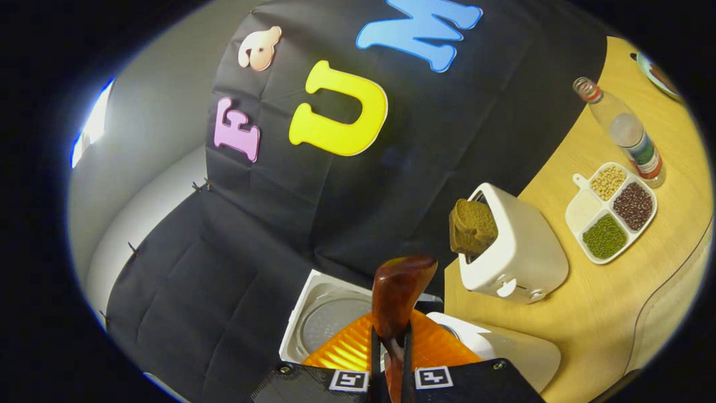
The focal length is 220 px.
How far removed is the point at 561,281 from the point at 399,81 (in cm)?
67.5

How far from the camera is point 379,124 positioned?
627 mm

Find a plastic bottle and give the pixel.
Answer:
(625, 135)

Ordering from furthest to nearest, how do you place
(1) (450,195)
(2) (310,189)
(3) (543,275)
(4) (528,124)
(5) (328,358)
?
(2) (310,189), (1) (450,195), (4) (528,124), (3) (543,275), (5) (328,358)

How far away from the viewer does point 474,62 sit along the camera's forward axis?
415 millimetres

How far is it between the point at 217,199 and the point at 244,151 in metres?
0.423

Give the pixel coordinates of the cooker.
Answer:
(509,350)

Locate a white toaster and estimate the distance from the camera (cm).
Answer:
(519, 251), 23.1 cm

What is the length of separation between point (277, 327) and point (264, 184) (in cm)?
75.3

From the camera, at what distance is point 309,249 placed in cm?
100.4

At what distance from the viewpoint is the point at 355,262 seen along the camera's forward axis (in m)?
0.973

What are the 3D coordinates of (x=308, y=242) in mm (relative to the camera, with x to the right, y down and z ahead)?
(-233, 211, 980)

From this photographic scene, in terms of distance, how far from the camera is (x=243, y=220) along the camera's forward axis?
3.329 feet

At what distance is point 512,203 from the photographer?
0.329m

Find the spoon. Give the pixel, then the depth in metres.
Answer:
(397, 293), 0.083 metres

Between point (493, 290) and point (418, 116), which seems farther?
point (418, 116)

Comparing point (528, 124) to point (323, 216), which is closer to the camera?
point (528, 124)

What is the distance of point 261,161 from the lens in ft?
2.698

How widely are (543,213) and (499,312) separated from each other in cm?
28.4

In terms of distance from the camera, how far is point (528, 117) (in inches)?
17.07

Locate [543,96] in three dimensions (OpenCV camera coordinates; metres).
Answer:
(0.499, -0.362, 0.369)
